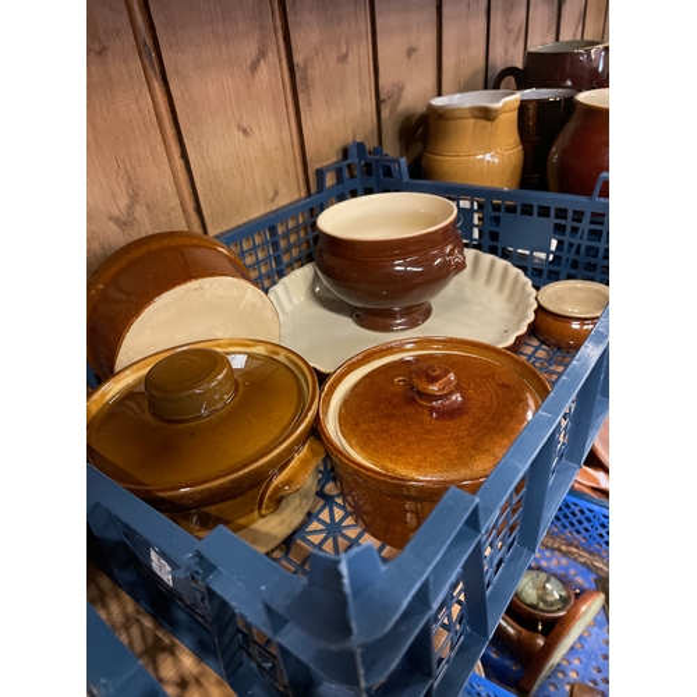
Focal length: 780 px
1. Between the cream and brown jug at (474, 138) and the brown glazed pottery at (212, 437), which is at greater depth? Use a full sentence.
Of the two, the cream and brown jug at (474, 138) and the brown glazed pottery at (212, 437), the farther is the cream and brown jug.
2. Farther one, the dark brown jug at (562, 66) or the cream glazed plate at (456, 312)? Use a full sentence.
Of the dark brown jug at (562, 66) and the cream glazed plate at (456, 312), the one farther from the camera is the dark brown jug.
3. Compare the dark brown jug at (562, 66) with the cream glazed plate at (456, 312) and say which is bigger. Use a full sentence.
If the dark brown jug at (562, 66) and the cream glazed plate at (456, 312) were placed side by side, the bigger would be the cream glazed plate.
